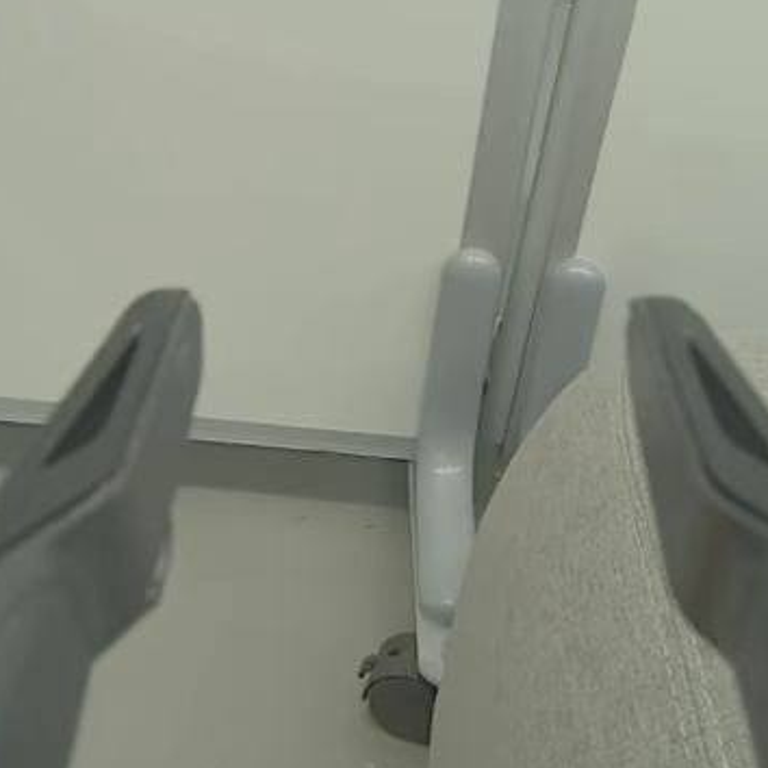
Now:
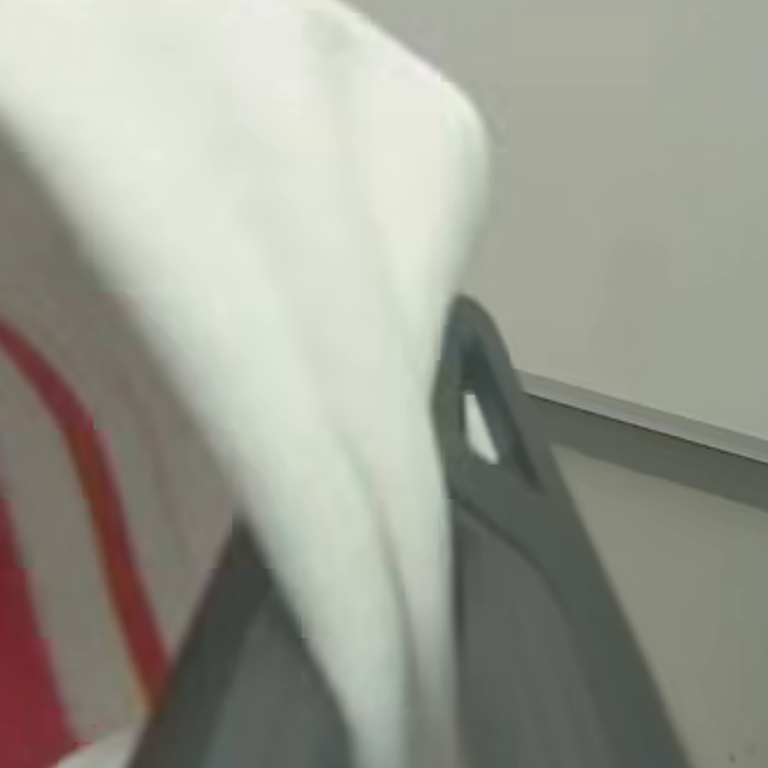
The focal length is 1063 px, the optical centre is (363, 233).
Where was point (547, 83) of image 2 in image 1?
out of view
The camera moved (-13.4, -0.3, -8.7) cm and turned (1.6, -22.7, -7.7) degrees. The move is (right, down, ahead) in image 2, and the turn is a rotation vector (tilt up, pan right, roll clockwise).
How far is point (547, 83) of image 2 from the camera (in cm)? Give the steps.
In image 1: out of view, so can't triangulate
Estimated depth ≈ 78.5 cm
